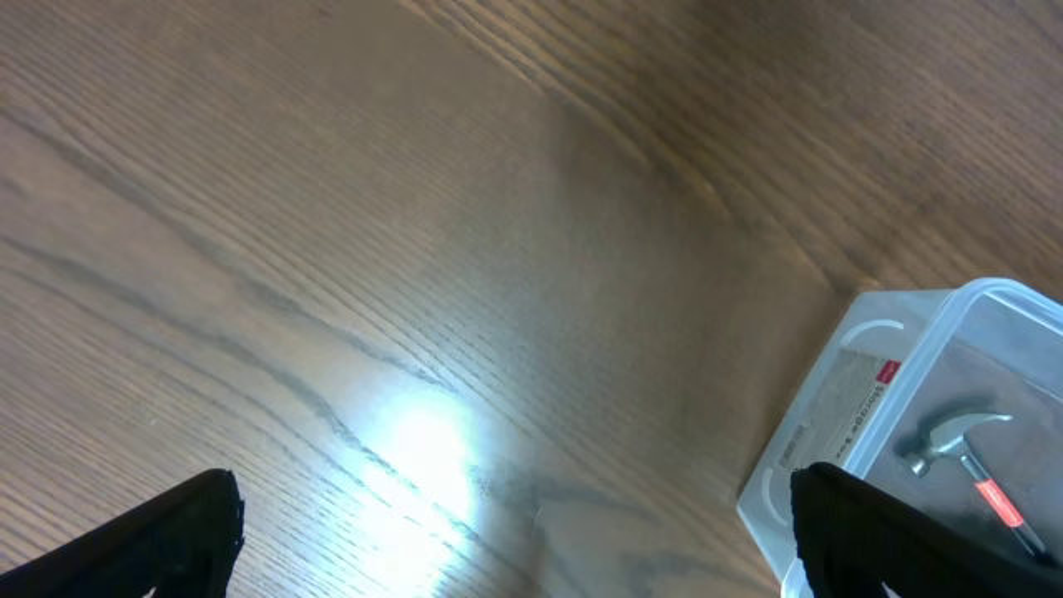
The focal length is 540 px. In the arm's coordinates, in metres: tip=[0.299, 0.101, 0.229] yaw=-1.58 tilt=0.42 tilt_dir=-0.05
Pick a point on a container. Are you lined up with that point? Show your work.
Container: at (932, 354)
Going straight down, the gripper lands at: (526, 338)
Gap right in the picture ≈ 0.182 m
Gap up in the picture ≈ 0.007 m (measured parallel to the ground, though from here the point appears below the landing spot)
Picture right, in the arm's axes = (cos(yaw), sin(yaw)) = (cos(-1.58), sin(-1.58)) = (-0.009, -1.000)
Picture up, in the arm's axes = (-sin(yaw), cos(yaw)) = (1.000, -0.009)
Move = gap right × picture right + gap up × picture up = 0.182 × (-0.009, -1.000) + 0.007 × (1.000, -0.009) = (0.005, -0.182) m
Target = tip + move = (0.299, 0.101) + (0.005, -0.182) = (0.304, -0.081) m
Length of the move = √(0.005² + (-0.182)²) = 0.182 m
Lined up (within 0.02 m)? 0.182 ≥ 0.02, so no
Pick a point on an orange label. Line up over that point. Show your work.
Orange label: at (987, 487)
Going straight down, the gripper lands at: (526, 338)
Gap right in the picture ≈ 0.289 m
Gap up in the picture ≈ -0.088 m
Picture right, in the arm's axes = (cos(yaw), sin(yaw)) = (cos(-1.58), sin(-1.58)) = (-0.009, -1.000)
Picture up, in the arm's axes = (-sin(yaw), cos(yaw)) = (1.000, -0.009)
Move = gap right × picture right + gap up × picture up = 0.289 × (-0.009, -1.000) + (-0.088) × (1.000, -0.009) = (-0.091, -0.288) m
Target = tip + move = (0.299, 0.101) + (-0.091, -0.288) = (0.208, -0.187) m
Length of the move = √((-0.091)² + (-0.288)²) = 0.302 m
Lined up to begin with (within 0.02 m)? 0.302 ≥ 0.02, so no
